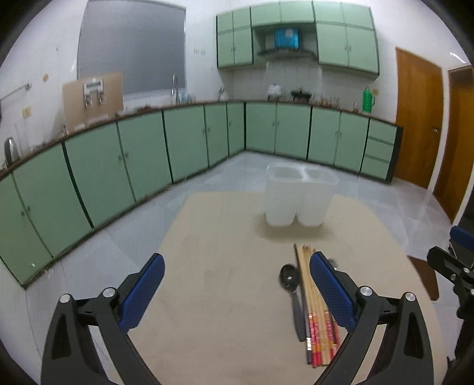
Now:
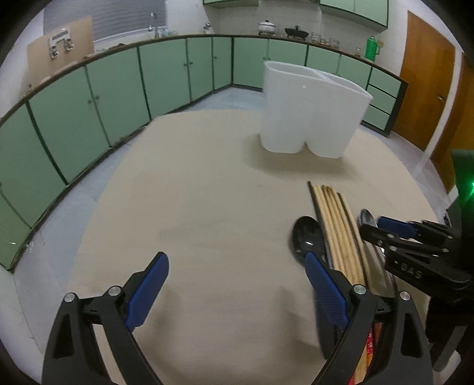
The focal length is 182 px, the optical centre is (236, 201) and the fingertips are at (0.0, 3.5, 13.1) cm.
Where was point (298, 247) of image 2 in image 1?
[282, 280]
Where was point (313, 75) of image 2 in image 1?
[298, 174]
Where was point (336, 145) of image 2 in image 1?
[317, 217]
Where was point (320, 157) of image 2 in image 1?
[306, 226]
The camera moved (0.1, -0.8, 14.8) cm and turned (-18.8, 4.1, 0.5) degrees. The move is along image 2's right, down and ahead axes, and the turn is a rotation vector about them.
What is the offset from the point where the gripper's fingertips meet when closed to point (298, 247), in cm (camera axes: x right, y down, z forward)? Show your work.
Match in image 1: (282, 280)
Lens distortion: too large to triangulate
Depth ≈ 15.6 cm
Right of the camera ≈ 5.6 cm
Down from the camera ≈ 4.2 cm
From the fingertips = (right, down, depth) − fingertips = (5.6, 4.2, 15.6) − (0.0, 3.5, 13.1) = (5.6, 0.7, 2.5) cm
Between the fingers? no
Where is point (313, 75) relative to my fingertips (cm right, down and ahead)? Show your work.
Match in image 1: (298, 174)
Lens distortion: too large to triangulate
Depth ≈ 18.7 cm
Right of the camera ≈ 10.5 cm
Down from the camera ≈ -17.2 cm
From the fingertips = (right, down, depth) − fingertips = (10.5, -17.2, 18.7) − (0.0, 3.5, 13.1) = (10.5, -20.7, 5.6) cm
Between the fingers? no
